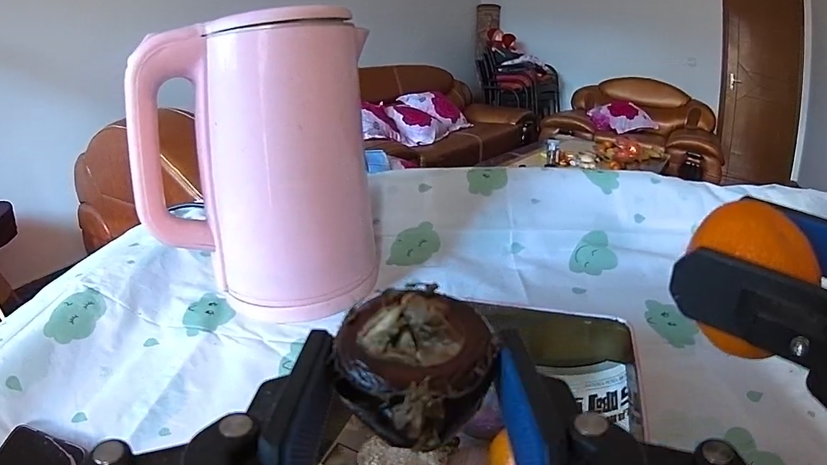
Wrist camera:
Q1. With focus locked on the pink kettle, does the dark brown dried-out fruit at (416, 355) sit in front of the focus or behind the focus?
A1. In front of the focus

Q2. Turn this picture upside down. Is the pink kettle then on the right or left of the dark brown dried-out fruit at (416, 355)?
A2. Right

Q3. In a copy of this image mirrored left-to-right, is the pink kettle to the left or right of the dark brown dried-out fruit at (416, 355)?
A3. Right

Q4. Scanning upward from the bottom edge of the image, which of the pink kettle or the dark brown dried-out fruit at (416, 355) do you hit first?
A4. The dark brown dried-out fruit

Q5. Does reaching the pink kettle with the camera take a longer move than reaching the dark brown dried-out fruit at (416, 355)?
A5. Yes

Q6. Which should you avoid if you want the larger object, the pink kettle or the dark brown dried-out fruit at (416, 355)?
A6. The dark brown dried-out fruit

